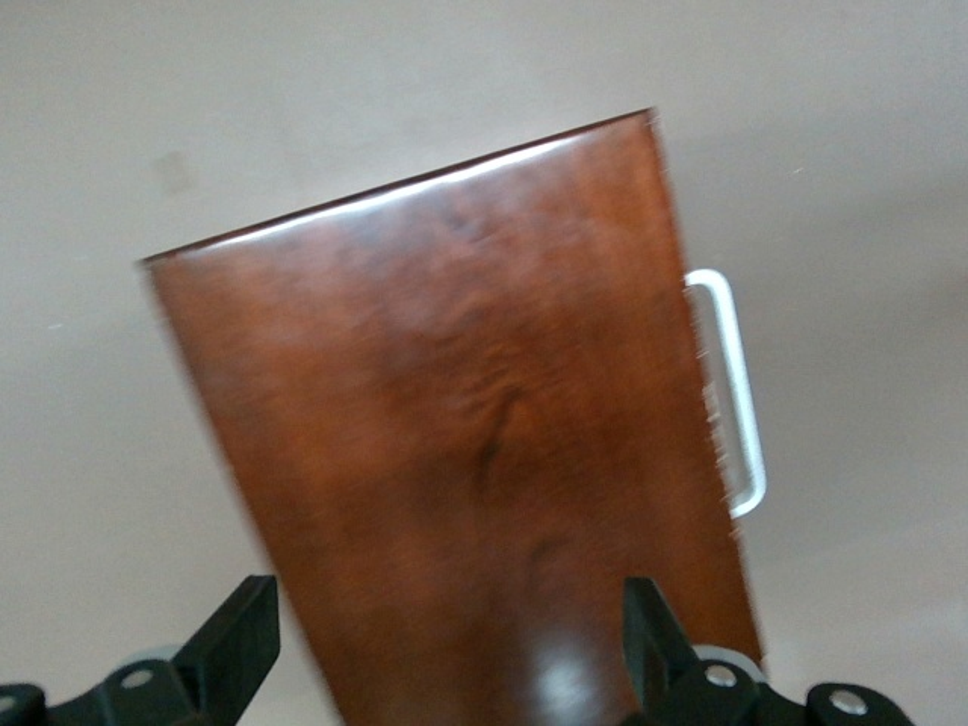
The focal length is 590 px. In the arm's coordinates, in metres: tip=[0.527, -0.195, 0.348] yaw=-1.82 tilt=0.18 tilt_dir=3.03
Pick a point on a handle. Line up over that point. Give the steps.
Handle: at (711, 280)
Spot straight below the gripper: (461, 416)
Error right in the image ≈ 0.211 m
Error up in the image ≈ 0.042 m
Image right, in the arm's axes = (cos(yaw), sin(yaw)) = (cos(-1.82), sin(-1.82)) = (-0.247, -0.969)
Image up, in the arm's axes = (-sin(yaw), cos(yaw)) = (0.969, -0.247)
Move = error right × image right + error up × image up = 0.211 × (-0.247, -0.969) + 0.042 × (0.969, -0.247) = (-0.011, -0.215) m
Goal = tip + move = (0.527, -0.195) + (-0.011, -0.215) = (0.516, -0.410) m
Distance to move = √((-0.011)² + (-0.215)²) = 0.215 m
Lined up already (within 0.02 m)? 0.215 ≥ 0.02, so no
